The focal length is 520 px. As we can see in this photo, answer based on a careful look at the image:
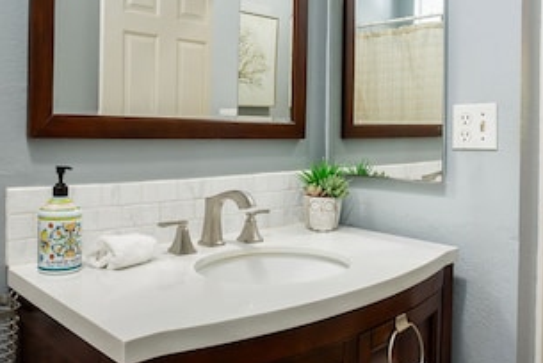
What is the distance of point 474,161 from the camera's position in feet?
4.58

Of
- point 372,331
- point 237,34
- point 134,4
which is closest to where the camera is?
point 372,331

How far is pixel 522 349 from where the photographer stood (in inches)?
54.9

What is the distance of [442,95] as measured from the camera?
4.74ft

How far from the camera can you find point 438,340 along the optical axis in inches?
52.4

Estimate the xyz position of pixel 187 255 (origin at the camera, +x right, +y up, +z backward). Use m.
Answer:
(-0.20, -0.17, -1.26)

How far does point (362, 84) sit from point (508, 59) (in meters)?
0.48

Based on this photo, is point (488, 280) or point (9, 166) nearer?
point (9, 166)

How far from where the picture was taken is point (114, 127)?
4.11 ft

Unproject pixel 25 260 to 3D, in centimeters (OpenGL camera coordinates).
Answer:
(-54, -17, -114)

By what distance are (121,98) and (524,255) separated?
110 cm

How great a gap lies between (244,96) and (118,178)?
18.4 inches

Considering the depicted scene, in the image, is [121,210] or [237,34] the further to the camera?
[237,34]

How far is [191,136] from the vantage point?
1413mm

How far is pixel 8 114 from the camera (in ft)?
3.63

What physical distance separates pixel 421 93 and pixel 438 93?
67 mm

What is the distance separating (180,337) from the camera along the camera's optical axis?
0.77 meters

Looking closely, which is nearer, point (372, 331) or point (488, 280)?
point (372, 331)

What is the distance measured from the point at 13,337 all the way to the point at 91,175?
15.2 inches

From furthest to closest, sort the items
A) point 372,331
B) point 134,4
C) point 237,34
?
point 237,34
point 134,4
point 372,331

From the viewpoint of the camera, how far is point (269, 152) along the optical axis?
1636 mm

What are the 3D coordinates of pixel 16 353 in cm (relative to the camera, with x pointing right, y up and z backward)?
(-54, -36, -112)

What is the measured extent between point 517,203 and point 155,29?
3.37ft
